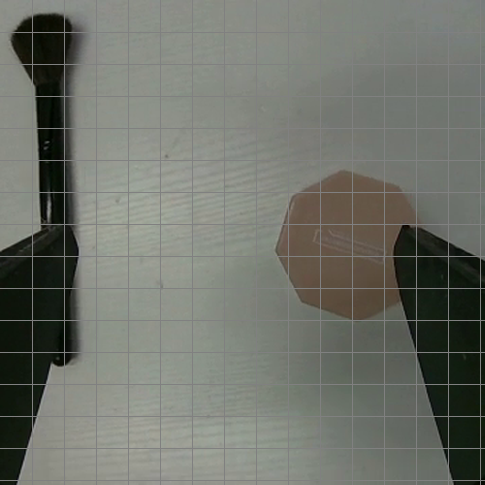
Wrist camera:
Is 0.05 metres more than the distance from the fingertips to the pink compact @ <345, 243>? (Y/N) N
